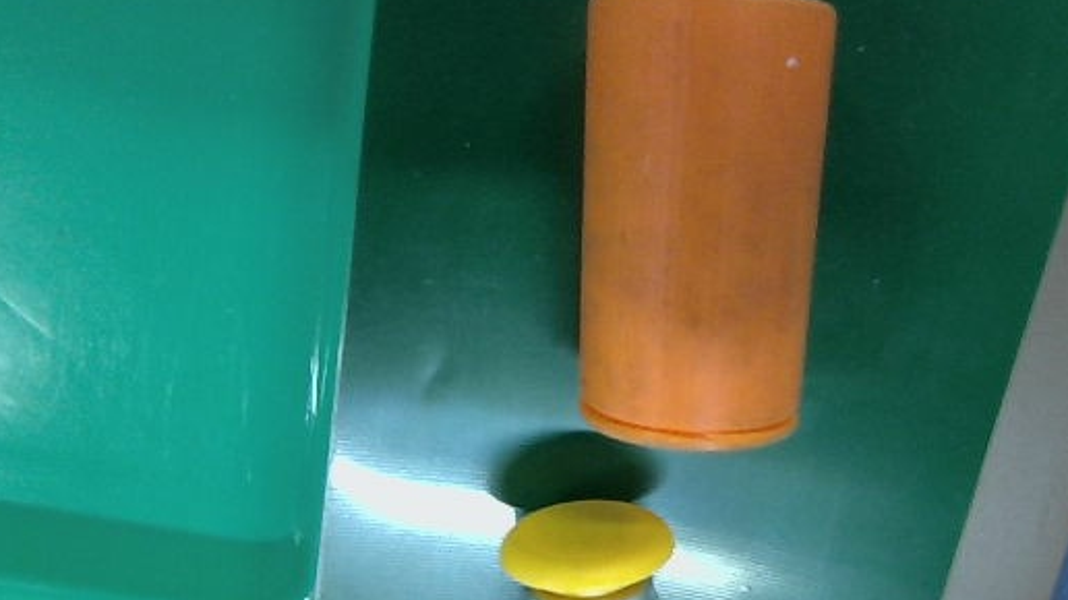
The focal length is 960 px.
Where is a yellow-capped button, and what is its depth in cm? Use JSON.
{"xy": [590, 549], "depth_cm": 20.9}
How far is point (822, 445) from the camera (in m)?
0.221
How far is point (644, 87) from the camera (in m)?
0.166
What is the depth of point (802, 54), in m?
0.166
